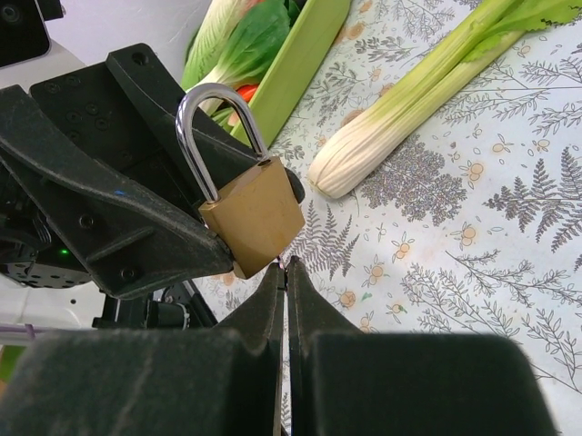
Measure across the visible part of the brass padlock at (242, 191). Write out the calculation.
Actual span ≈ 6.5 cm
Opposite edges: (186, 94), (279, 254)
Span in the image = √((279 − 186)² + (254 − 94)²) = 185 px
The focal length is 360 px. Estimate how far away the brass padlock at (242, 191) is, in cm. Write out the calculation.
Distance = focal length × actual span ÷ span in the image = 360 × 6.5 ÷ 185 = 12.6 cm
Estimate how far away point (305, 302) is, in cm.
9.8
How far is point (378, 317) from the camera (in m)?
0.341
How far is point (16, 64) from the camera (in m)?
0.172
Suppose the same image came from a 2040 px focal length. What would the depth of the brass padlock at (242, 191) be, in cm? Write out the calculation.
Distance = focal length × actual span ÷ span in the image = 2040 × 6.5 ÷ 185 = 71.7 cm
